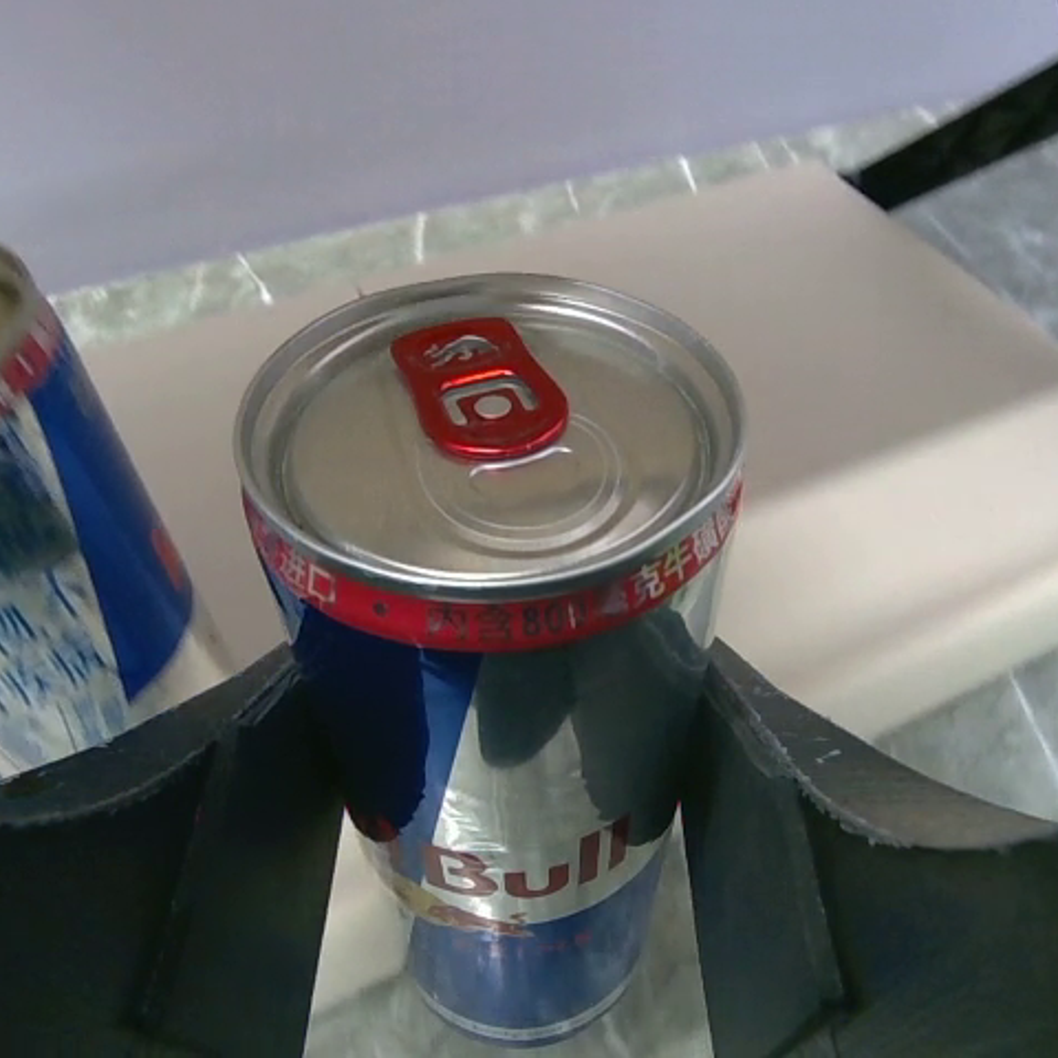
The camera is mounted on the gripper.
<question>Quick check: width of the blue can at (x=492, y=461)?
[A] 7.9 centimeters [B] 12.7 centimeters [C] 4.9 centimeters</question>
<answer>C</answer>
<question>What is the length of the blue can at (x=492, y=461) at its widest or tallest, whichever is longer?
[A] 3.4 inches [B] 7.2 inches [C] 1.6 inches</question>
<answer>A</answer>
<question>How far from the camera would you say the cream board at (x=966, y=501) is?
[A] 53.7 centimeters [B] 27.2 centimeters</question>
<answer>B</answer>
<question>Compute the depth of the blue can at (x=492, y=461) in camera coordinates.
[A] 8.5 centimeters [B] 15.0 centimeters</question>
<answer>A</answer>
